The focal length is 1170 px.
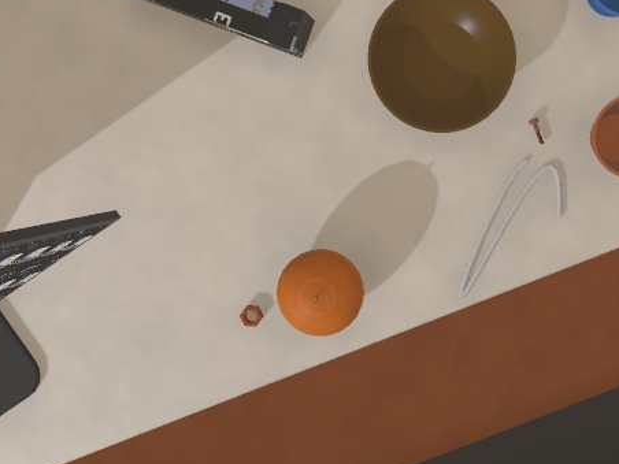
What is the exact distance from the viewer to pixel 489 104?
1093 mm

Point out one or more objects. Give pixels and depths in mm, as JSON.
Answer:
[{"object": "box", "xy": [211, 0], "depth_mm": 1057}, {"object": "bowl", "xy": [441, 58], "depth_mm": 1121}]

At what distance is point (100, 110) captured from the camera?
45.90 inches

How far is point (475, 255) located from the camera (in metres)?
1.13

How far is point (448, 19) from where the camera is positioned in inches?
43.93

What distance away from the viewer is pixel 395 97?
111.1 cm

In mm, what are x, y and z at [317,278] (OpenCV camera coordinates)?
(7, 43, 1079)

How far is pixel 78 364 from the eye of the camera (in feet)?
3.90

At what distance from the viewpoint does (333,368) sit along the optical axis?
2.01m

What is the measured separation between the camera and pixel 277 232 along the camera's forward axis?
1.16 meters
